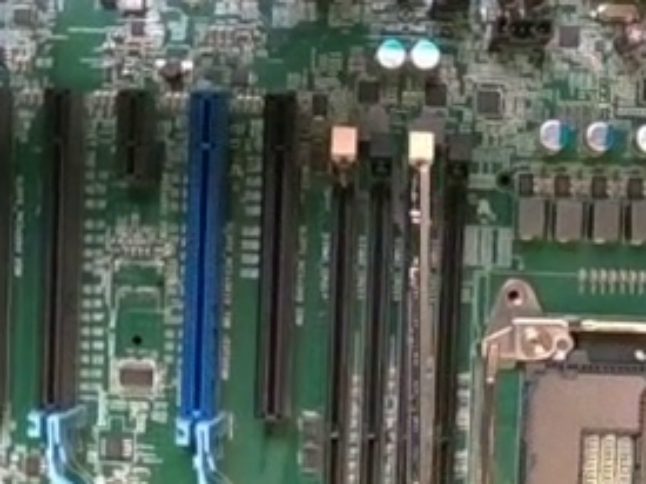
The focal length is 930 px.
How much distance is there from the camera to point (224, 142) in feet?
0.852

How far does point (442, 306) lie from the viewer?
258 mm

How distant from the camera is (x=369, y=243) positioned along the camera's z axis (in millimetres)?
261

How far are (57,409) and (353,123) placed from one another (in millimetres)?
115

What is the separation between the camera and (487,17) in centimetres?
26.2

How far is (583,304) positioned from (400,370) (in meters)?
0.055

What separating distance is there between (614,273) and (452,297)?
47 millimetres

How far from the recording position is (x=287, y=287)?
26.0cm

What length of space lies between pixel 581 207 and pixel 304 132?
8.0cm

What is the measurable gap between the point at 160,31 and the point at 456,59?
0.084 meters

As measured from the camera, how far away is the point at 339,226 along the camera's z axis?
26.1 cm

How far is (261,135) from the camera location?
0.264 meters

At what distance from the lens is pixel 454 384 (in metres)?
0.257

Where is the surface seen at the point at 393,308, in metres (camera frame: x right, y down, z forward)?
(0.020, 0.019, 0.261)

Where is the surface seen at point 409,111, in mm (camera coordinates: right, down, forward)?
(25, -37, 263)

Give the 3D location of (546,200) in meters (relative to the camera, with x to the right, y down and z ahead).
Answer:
(0.063, -0.011, 0.258)

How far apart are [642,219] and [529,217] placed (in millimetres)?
31

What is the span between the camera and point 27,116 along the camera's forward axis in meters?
0.268
